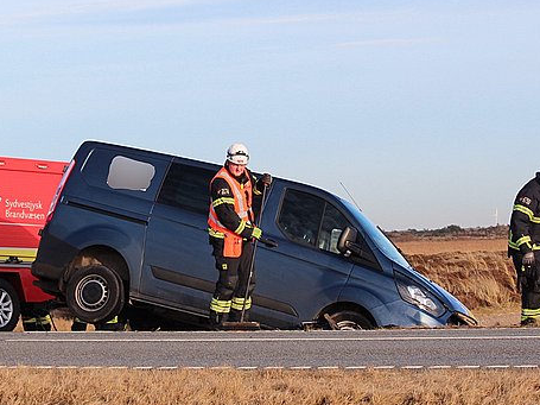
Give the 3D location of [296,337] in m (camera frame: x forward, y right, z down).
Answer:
(12.86, 0.24, 1.25)

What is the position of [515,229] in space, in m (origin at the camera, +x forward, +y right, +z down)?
(15.72, 2.77, 0.31)

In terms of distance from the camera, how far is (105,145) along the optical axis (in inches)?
618

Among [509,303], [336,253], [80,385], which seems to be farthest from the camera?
[509,303]

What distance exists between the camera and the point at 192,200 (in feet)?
51.1

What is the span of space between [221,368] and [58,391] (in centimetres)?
149

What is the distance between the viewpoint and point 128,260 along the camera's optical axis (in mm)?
15330

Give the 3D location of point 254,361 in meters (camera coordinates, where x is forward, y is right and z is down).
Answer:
(10.76, -0.12, 1.23)

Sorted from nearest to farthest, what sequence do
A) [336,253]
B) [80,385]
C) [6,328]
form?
[80,385] < [336,253] < [6,328]

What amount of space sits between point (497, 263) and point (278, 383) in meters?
32.5

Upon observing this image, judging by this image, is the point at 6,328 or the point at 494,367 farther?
the point at 6,328

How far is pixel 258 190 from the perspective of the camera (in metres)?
15.1

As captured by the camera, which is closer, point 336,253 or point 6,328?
point 336,253

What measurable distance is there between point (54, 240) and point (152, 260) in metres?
1.16

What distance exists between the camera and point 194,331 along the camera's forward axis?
14077mm

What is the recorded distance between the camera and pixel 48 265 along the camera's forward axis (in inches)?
611

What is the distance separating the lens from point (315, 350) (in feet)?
37.8

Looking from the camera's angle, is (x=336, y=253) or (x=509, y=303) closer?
(x=336, y=253)

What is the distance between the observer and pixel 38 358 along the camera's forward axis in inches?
448

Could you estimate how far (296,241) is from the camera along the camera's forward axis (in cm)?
1532

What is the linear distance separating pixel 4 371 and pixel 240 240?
4923 mm

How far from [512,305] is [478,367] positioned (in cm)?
2836

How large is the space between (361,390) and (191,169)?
7.29m
